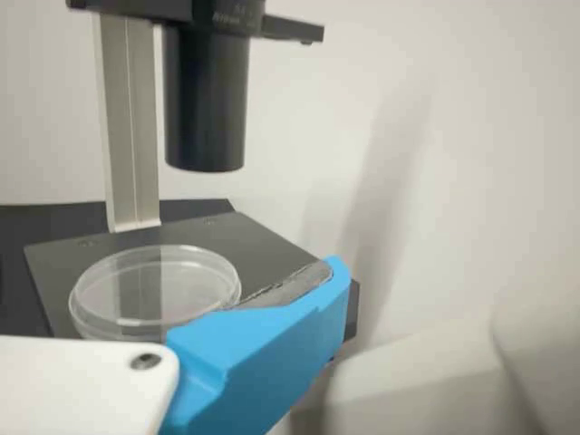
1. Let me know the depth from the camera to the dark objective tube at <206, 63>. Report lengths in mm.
About 191mm.
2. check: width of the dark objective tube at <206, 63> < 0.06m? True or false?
True.
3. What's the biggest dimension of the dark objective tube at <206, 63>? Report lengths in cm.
About 6.6cm.
